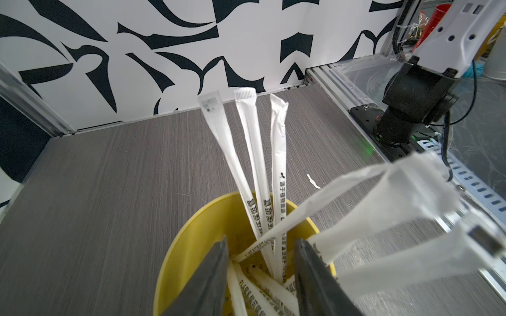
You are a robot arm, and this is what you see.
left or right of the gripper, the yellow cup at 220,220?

It's left for the yellow cup at 220,220.

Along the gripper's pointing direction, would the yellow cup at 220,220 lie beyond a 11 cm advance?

no

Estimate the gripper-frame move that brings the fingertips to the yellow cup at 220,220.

Go 3.4 cm left, 3.5 cm down and 5.3 cm forward.

